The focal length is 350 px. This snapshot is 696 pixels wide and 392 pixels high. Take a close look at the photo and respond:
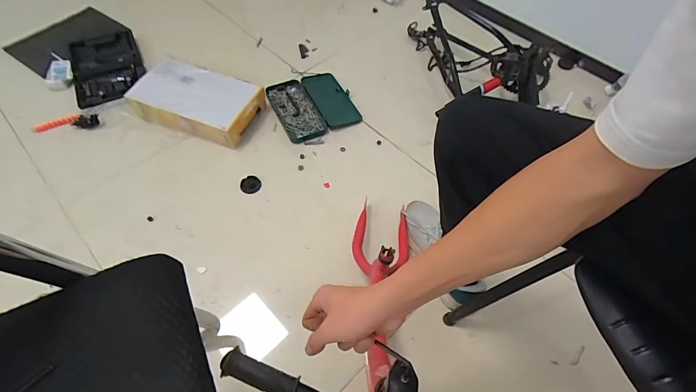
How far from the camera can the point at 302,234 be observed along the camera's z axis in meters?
0.90

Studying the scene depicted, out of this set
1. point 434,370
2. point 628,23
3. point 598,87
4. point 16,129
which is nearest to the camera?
point 434,370

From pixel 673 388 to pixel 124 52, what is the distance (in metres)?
1.50

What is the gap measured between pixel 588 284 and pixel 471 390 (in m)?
0.39

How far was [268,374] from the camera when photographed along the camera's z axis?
0.39 m

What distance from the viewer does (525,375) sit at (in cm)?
73.6

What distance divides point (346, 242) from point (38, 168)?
2.721 ft

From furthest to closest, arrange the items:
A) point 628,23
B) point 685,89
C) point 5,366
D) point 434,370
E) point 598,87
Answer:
point 598,87, point 628,23, point 434,370, point 5,366, point 685,89

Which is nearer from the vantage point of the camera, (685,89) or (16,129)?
(685,89)

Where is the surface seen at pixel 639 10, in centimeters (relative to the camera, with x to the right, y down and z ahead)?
(87.4, -55.8, 105.5)

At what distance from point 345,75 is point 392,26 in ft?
1.02

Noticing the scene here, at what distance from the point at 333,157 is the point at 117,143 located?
622mm

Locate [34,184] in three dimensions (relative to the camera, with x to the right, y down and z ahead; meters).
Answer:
(-0.798, -0.030, 0.896)

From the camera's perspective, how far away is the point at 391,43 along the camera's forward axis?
1426 mm

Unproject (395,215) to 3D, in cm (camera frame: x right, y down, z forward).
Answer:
(12.7, 5.1, 93.3)

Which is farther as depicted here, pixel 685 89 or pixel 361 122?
pixel 361 122

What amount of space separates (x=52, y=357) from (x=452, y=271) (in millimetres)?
369

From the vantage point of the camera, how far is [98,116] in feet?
3.39

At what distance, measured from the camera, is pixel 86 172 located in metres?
0.92

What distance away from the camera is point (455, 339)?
0.77 m

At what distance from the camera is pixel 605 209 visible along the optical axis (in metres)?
0.31

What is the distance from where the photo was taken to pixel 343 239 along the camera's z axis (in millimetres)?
902

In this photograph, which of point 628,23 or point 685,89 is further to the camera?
point 628,23
